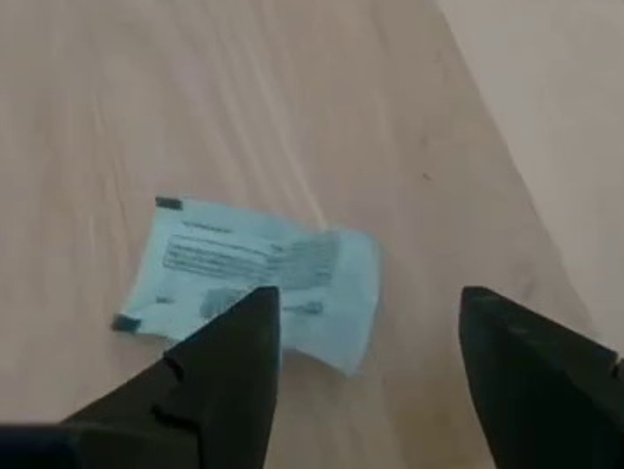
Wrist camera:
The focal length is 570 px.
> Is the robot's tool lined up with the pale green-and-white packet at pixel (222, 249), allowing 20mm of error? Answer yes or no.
No.
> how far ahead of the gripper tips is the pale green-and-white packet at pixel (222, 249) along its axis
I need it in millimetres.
Around 28mm.
